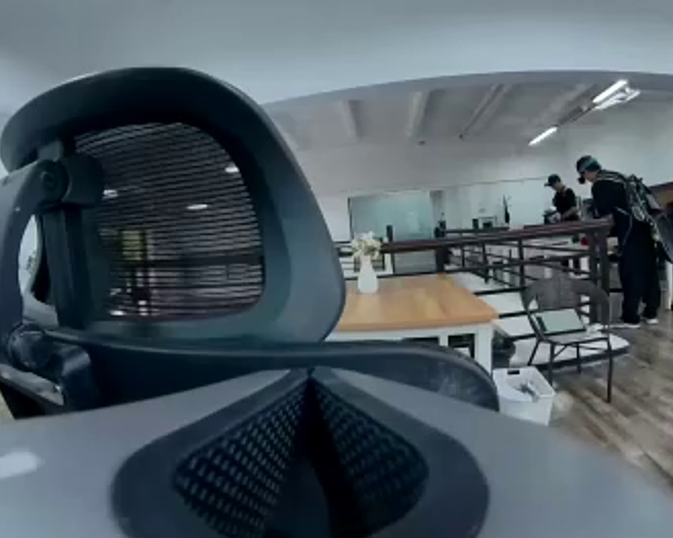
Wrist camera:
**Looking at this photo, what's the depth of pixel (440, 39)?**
The range from the camera to pixel (440, 39) is 6.3 feet.

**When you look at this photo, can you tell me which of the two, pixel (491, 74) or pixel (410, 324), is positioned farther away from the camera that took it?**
Of the two, pixel (491, 74) and pixel (410, 324), the farther is pixel (491, 74).

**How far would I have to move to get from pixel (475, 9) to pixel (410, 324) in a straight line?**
The vector from pixel (475, 9) to pixel (410, 324) has a length of 8.0 feet.

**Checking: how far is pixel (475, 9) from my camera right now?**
From the lens, pixel (475, 9) is about 5.9 feet away.

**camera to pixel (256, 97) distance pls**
Measured from the camera, pixel (256, 97) is 7.1 feet away.

